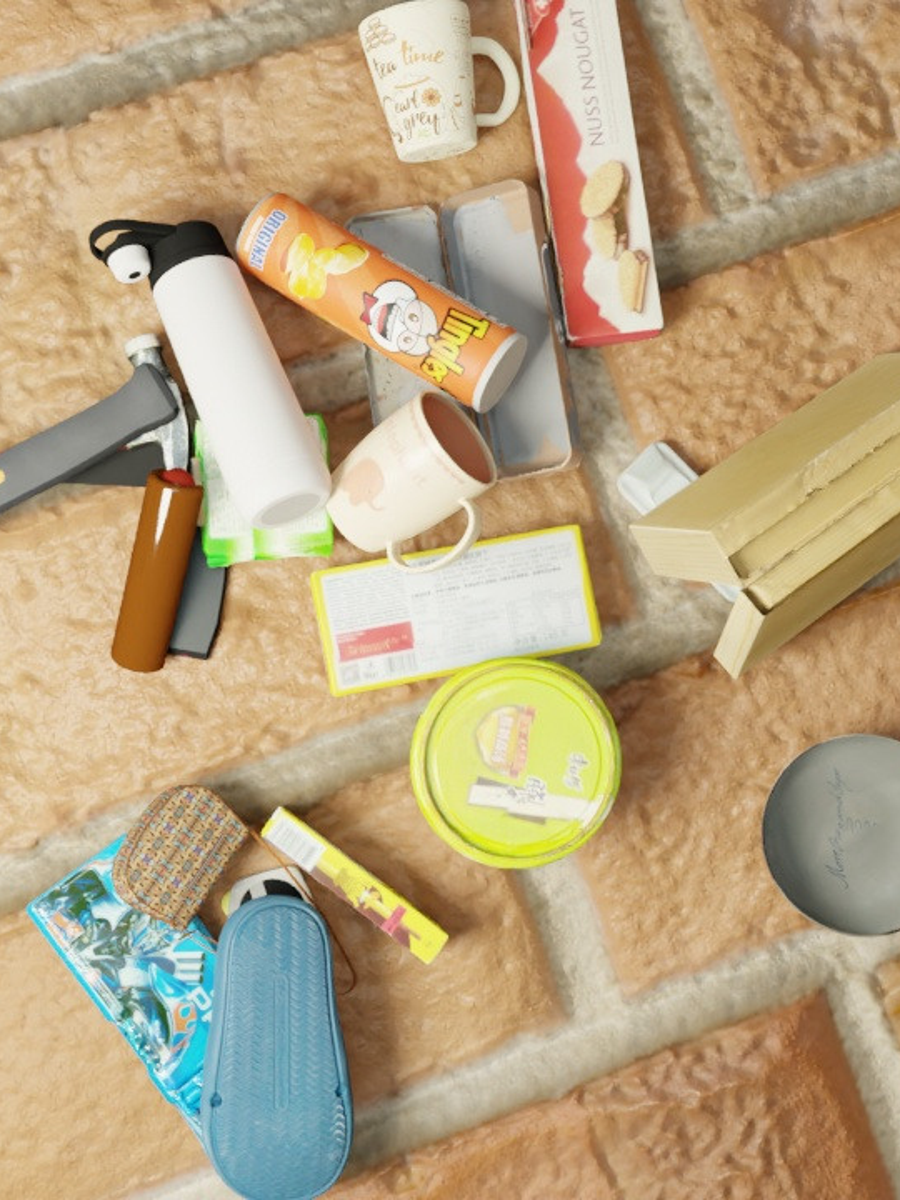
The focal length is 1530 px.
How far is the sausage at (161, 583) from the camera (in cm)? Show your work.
Edge pixels: (181, 468), (138, 672)
Actual size parallel to the image plane ≈ 14.6 cm
Size in pixels = √((181 − 138)² + (672 − 468)²) = 208 px
Depth = focal length × actual size / size in pixels = 1530 × 14.6 / 208 = 107.4 cm
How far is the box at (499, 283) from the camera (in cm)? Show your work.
Edge pixels: (463, 193), (503, 477)
Actual size parallel to the image plane ≈ 21.1 cm
Size in pixels = √((503 − 463)² + (477 − 193)²) = 287 px
Depth = focal length × actual size / size in pixels = 1530 × 21.1 / 287 = 112.5 cm
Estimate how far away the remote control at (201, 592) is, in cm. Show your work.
Edge pixels: (200, 527), (173, 655)
Actual size parallel to the image plane ≈ 9.6 cm
Size in pixels = √((200 − 173)² + (655 − 527)²) = 131 px
Depth = focal length × actual size / size in pixels = 1530 × 9.6 / 131 = 112.1 cm
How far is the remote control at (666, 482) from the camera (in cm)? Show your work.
Edge pixels: (619, 473), (741, 595)
Actual size parallel to the image plane ≈ 12.9 cm
Size in pixels = √((741 − 619)² + (595 − 473)²) = 173 px
Depth = focal length × actual size / size in pixels = 1530 × 12.9 / 173 = 114.1 cm
